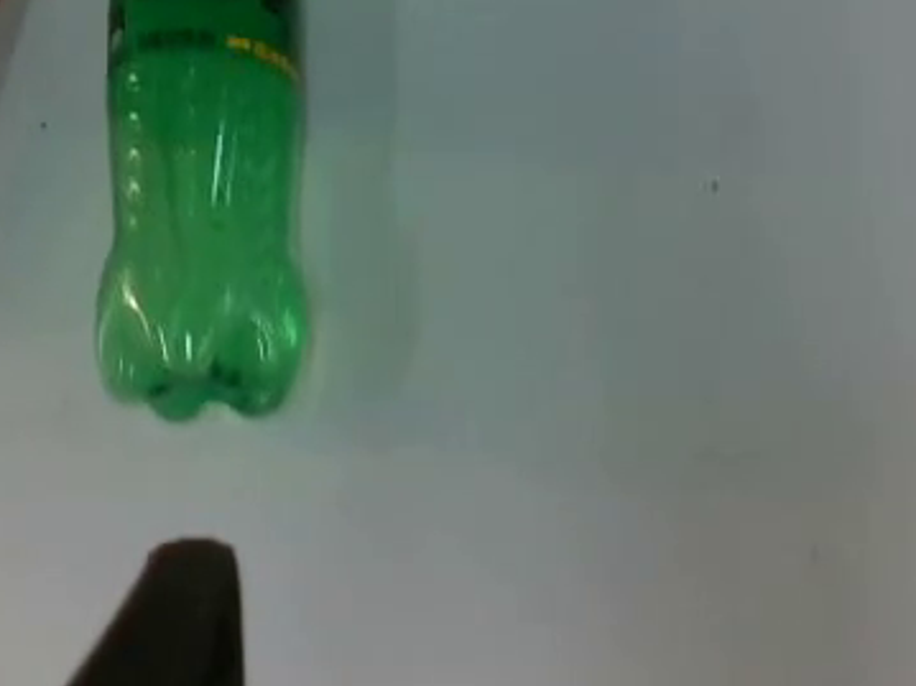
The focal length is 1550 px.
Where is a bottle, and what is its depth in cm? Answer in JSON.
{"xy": [200, 304], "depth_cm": 43.3}
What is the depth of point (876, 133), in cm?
48.1
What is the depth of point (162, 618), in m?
0.100
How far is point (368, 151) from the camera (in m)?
0.503
